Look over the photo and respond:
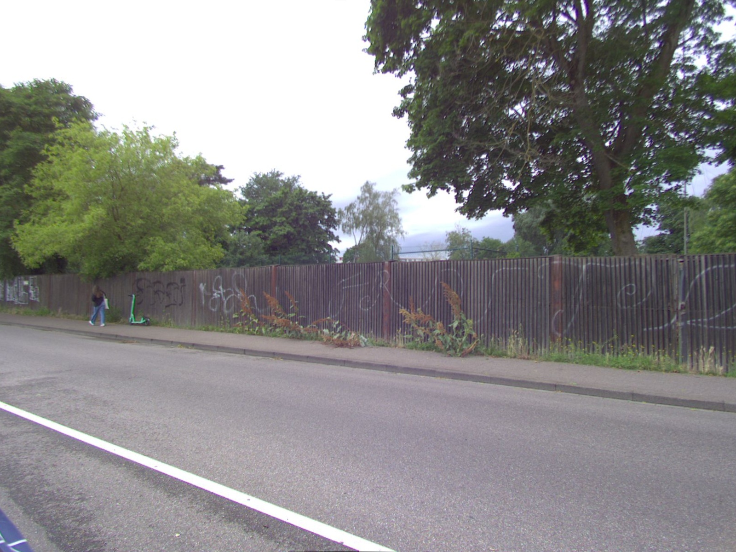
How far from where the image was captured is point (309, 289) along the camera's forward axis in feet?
42.6

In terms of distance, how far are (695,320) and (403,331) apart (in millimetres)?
5671

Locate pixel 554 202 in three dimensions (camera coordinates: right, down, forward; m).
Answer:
(7.49, -2.87, 18.91)

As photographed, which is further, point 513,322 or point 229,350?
point 229,350

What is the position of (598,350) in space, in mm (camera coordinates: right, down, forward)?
(4400, 1391, 9058)

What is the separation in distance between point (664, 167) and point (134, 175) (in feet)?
58.8

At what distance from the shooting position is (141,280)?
17853 millimetres

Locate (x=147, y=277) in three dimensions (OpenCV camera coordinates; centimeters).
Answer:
(-870, 7, 1764)

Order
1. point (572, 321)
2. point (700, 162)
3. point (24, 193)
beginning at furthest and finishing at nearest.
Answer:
point (24, 193)
point (700, 162)
point (572, 321)

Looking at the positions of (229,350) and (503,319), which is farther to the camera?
(229,350)

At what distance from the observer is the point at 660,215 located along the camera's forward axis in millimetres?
17836

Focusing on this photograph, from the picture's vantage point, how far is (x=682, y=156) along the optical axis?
43.8ft

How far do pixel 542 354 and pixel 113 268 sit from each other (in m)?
17.3

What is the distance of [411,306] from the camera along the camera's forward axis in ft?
37.1

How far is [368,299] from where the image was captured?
11.9 meters

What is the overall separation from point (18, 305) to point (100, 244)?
1279cm

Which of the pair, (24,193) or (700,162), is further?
(24,193)

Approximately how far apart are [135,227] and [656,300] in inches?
720

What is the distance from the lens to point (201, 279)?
1580 centimetres

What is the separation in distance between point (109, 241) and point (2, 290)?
13921mm

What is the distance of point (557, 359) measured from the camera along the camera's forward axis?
9089 millimetres

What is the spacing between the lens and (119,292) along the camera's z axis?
18.8m

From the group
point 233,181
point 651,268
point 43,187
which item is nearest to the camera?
point 651,268
